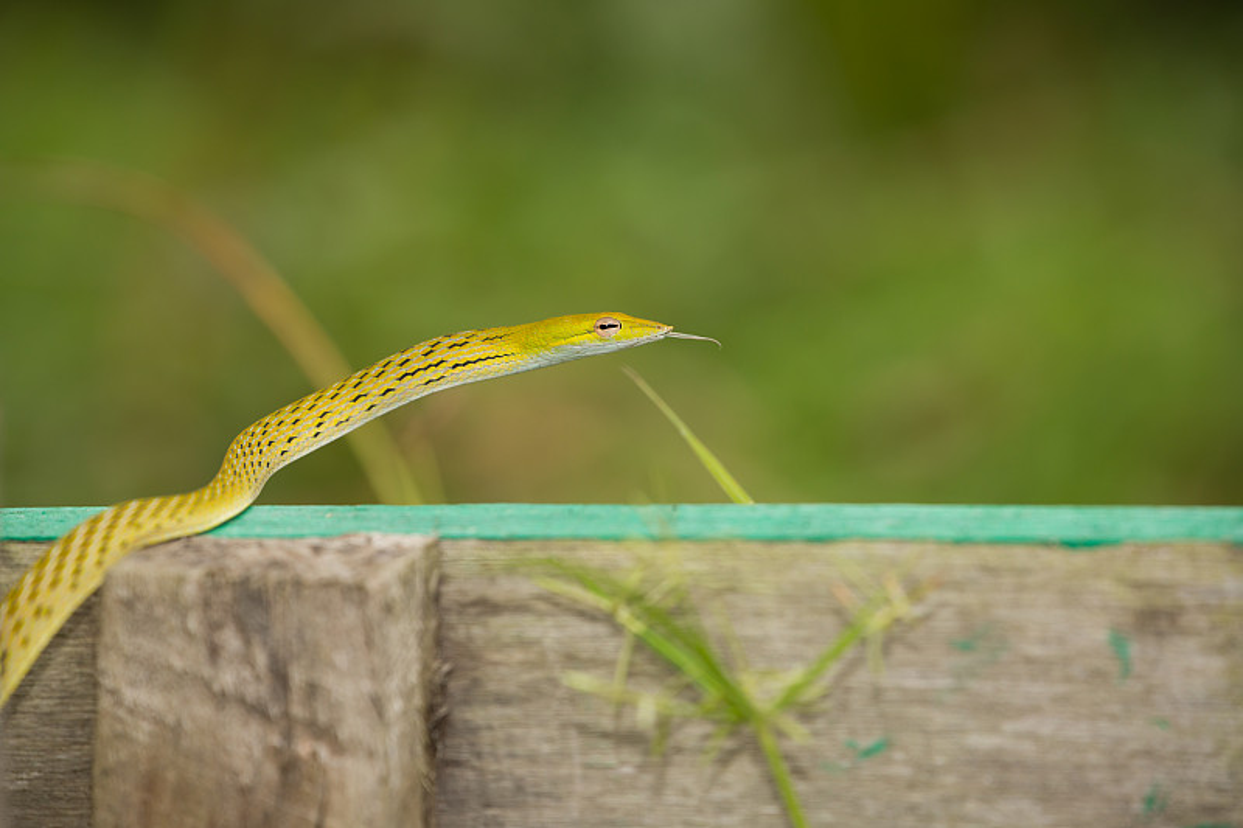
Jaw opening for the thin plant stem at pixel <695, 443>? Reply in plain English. A gripper closing on the thin plant stem at pixel <695, 443> needs an opening of about 0.1 inches.
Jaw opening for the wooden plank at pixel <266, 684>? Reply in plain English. A gripper closing on the wooden plank at pixel <266, 684> needs an opening of about 2.5 inches.
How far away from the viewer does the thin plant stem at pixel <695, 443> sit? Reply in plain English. The estimated depth of the thin plant stem at pixel <695, 443> from the camera is 13.3 inches.
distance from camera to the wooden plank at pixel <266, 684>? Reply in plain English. In camera coordinates, the wooden plank at pixel <266, 684> has a depth of 11.7 inches.
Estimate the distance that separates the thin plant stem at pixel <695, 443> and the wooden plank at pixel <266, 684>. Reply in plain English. The direct distance between the thin plant stem at pixel <695, 443> and the wooden plank at pixel <266, 684> works out to 3.9 inches.
